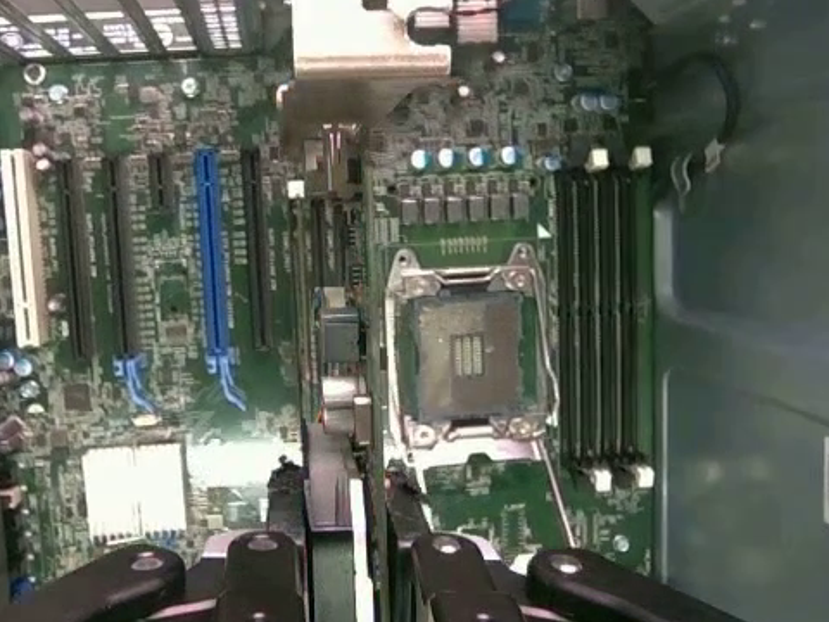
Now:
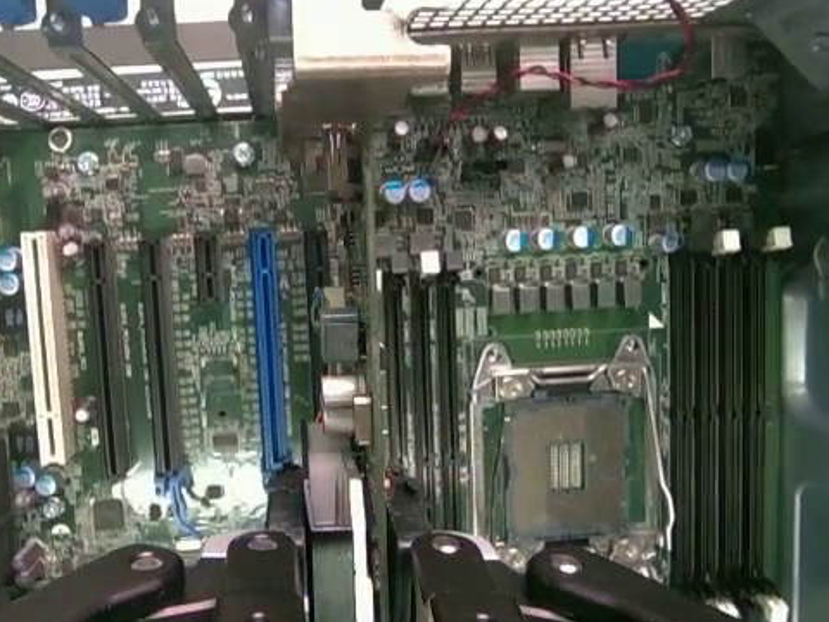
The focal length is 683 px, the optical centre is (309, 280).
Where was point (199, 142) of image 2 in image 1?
[152, 77]
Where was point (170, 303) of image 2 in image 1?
[128, 213]
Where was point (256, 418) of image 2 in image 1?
[202, 313]
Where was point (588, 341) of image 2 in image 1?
[486, 248]
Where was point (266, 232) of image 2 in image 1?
[209, 151]
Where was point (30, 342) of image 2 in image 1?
[9, 244]
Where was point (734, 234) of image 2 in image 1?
[603, 152]
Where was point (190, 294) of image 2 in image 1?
[146, 206]
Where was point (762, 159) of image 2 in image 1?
[633, 94]
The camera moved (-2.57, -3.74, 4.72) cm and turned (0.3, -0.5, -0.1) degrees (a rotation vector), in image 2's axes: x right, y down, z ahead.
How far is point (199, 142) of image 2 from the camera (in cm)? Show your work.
Match in image 1: (152, 77)
Lens distortion: small
Without the rotation = (152, 77) rotated by (-0.3, 0.5, 0.1) degrees = (159, 81)
Parallax in y = 81 − 142 = -61 px
Pixels from centre = 81 − 280 = -199 px
Depth = (focal length × move down − pixels from centre × move ahead) / parallax = (683 × (-3.74) − (-199) × 4.72) / (-61) = (-2554.42 − (-939.28)) / (-61) = -1615.14 / (-61) = 26.5 cm
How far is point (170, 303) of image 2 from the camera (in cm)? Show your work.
Match in image 1: (128, 213)
Lens distortion: small
Without the rotation = (128, 213) rotated by (-0.3, 0.5, 0.1) degrees = (135, 216)
Parallax in y = 216 − 303 = -87 px
Pixels from centre = 216 − 280 = -64 px
Depth = (focal length × move down − pixels from centre × move ahead) / parallax = (683 × (-3.74) − (-64) × 4.72) / (-87) = (-2554.42 − (-302.08)) / (-87) = -2252.34 / (-87) = 25.9 cm
